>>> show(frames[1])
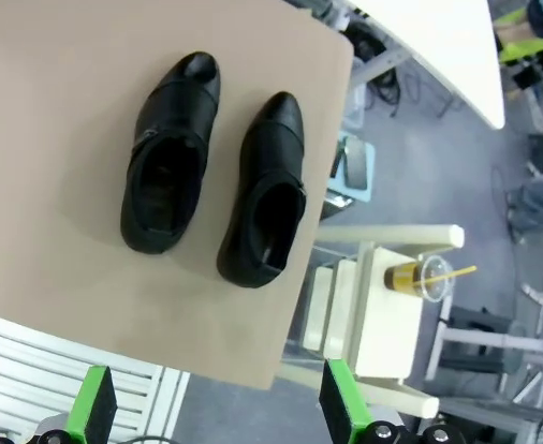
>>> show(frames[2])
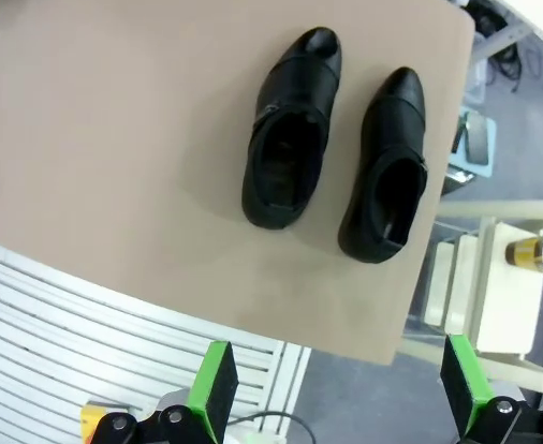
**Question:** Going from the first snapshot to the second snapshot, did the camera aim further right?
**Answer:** no

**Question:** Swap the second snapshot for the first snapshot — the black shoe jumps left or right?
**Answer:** left

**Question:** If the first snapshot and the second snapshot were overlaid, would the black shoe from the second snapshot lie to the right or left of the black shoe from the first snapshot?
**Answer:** right

